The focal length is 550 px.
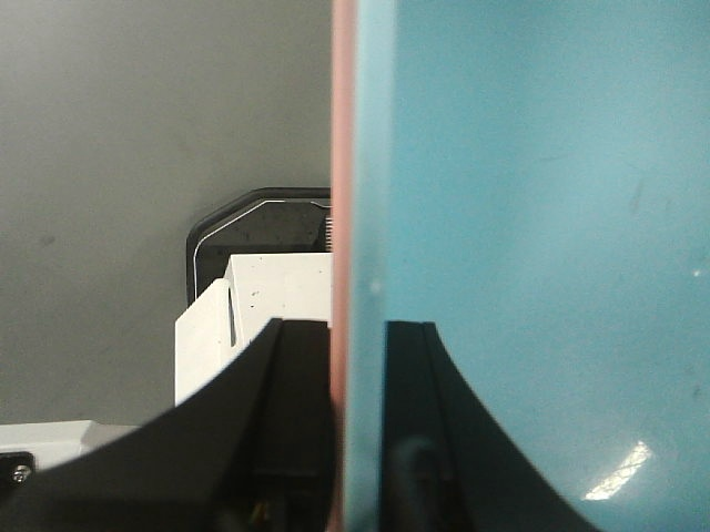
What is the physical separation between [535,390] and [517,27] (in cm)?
12.4

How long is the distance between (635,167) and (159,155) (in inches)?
37.01

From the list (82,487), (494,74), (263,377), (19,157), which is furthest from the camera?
(19,157)

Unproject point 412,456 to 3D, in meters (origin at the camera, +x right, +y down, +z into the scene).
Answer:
(0.010, 0.031, 0.079)

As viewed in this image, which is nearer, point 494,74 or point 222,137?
point 494,74

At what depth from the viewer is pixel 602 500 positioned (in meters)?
0.20

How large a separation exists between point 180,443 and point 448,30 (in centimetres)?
14.7

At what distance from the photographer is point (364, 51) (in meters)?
0.09

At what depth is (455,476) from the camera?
7.3cm

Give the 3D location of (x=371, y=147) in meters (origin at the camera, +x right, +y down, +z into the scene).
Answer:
(0.006, -0.018, 0.105)

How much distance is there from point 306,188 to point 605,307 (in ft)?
3.35

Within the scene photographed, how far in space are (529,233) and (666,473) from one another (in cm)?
10.8

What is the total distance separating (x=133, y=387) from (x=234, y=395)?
1.12 meters

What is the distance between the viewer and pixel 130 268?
104.3 centimetres

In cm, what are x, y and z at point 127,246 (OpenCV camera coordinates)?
(-40.4, 1.0, 103.3)

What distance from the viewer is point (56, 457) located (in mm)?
504

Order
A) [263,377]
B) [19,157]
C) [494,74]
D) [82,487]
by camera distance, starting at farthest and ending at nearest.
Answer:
[19,157] → [494,74] → [263,377] → [82,487]

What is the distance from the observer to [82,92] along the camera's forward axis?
962mm

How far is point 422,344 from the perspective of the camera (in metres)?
0.10

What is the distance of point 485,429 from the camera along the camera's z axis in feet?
0.27

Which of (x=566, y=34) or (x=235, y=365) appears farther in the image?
(x=566, y=34)

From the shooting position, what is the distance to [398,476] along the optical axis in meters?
0.08

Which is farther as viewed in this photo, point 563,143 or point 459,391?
point 563,143
